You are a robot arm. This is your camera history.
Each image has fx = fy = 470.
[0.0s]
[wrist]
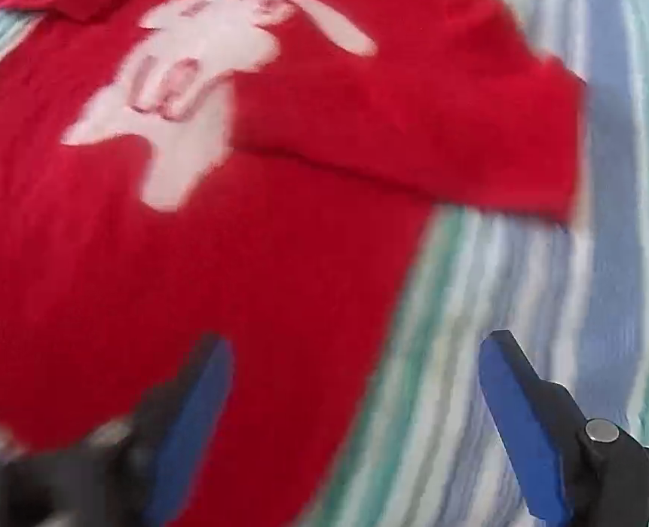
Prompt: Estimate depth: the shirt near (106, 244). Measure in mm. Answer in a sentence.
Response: That's 233 mm.

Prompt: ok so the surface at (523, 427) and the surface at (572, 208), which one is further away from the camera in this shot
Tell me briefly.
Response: the surface at (572, 208)

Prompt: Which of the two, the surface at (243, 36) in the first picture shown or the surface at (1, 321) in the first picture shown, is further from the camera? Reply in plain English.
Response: Looks like the surface at (243, 36) in the first picture shown.

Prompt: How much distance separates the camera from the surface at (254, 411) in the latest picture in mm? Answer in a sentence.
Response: I'd estimate 215 mm.

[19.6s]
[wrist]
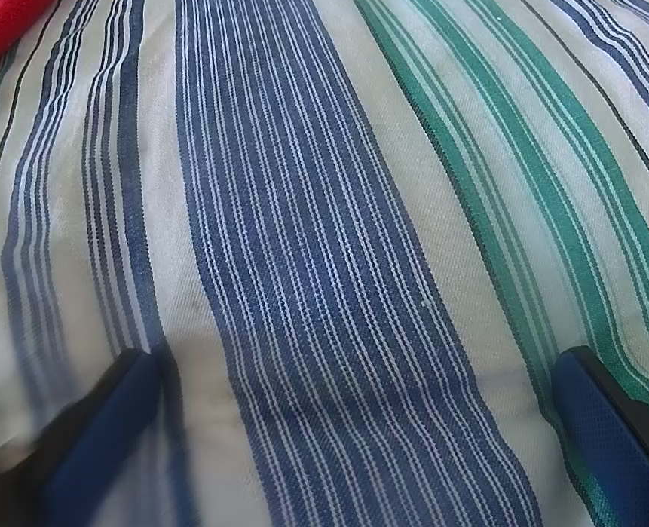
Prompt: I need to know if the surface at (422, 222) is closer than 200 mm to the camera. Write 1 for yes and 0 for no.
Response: 1

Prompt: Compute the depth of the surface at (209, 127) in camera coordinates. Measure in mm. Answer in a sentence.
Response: It's about 127 mm away.

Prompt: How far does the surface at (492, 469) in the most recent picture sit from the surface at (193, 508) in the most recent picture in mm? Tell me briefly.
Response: roughly 62 mm

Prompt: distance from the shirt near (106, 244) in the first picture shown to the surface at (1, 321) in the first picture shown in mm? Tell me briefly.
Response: 76 mm or so.

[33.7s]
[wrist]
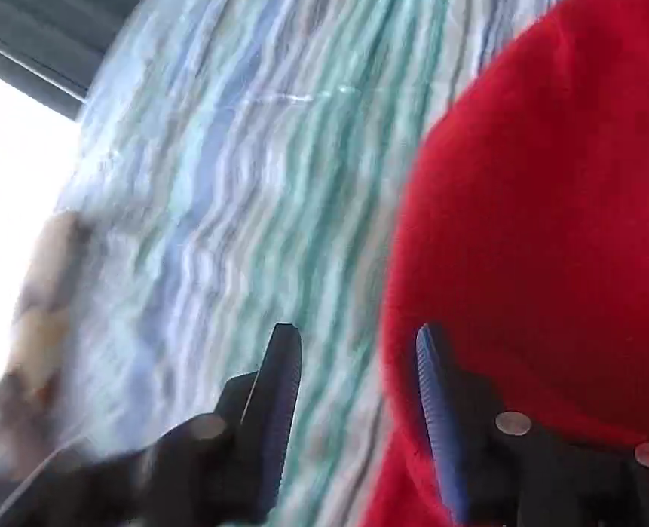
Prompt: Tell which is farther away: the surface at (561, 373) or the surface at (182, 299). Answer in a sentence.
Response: The farther one is the surface at (182, 299).

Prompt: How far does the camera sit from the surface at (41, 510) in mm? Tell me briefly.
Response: Roughly 59 mm.

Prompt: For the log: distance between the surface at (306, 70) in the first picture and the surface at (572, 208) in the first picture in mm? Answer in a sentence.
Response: My estimate is 199 mm.

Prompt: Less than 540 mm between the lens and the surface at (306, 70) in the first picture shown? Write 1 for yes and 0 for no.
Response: 1

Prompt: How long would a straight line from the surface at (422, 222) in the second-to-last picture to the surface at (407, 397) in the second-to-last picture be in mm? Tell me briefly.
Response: Estimated: 40 mm.

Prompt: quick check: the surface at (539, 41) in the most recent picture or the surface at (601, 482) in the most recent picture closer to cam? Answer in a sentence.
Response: The surface at (601, 482) in the most recent picture is nearer.

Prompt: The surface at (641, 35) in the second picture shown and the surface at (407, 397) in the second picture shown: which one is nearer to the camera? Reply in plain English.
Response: The surface at (407, 397) in the second picture shown, by the look of it.

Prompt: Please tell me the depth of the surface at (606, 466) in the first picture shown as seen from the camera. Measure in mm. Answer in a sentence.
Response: The depth is 64 mm.

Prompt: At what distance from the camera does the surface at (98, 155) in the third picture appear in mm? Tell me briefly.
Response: Depth: 624 mm.

